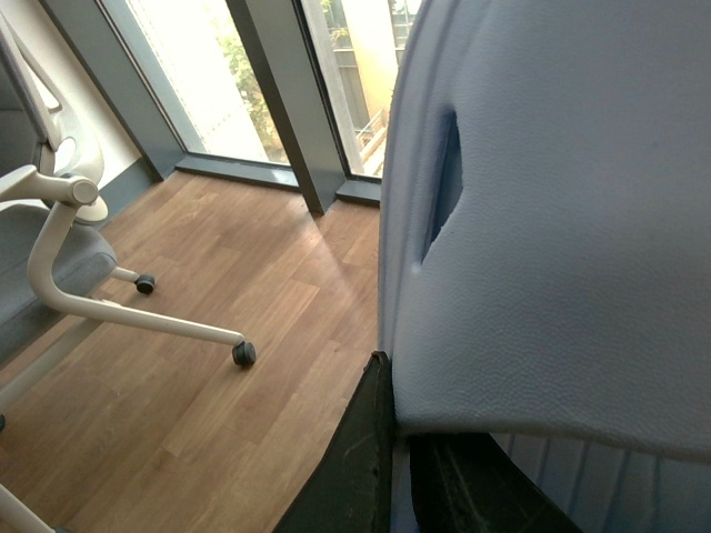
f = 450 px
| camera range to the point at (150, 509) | 777 millimeters |
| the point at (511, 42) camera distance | 70 millimeters |
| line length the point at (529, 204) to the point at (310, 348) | 909 millimeters |
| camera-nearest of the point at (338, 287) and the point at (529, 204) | The point at (529, 204) |
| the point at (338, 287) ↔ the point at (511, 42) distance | 997 millimeters |
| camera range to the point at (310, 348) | 949 millimeters |
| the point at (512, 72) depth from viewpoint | 69 millimeters |
